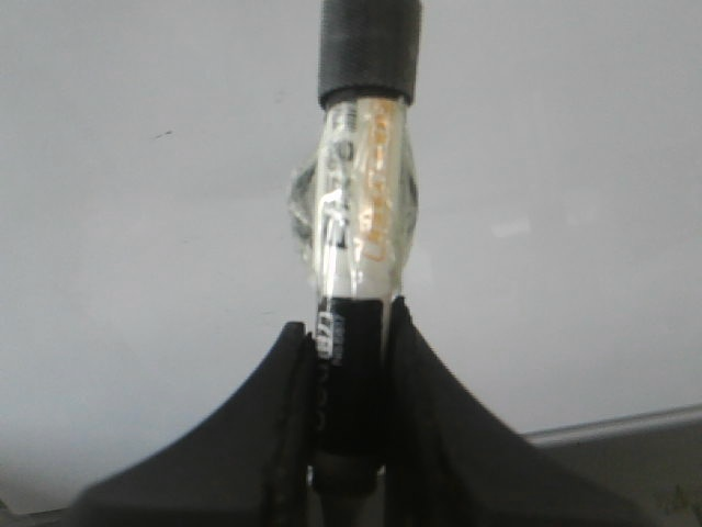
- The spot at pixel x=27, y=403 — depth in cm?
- Approx. 35.0 cm.
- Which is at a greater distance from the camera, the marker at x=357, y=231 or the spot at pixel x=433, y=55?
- The spot at pixel x=433, y=55.
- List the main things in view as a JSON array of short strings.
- ["dark gripper fingers", "marker-like object with a dark ridged end and a clear wrapping", "large glossy white-grey board"]
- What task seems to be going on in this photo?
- A gripper seems to be holding a marker-like object up to a whiteboard, perhaps to write on it.
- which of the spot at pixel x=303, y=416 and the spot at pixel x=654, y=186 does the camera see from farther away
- The spot at pixel x=654, y=186.
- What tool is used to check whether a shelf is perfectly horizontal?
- A spirit level
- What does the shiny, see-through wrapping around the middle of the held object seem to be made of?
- Clear plastic
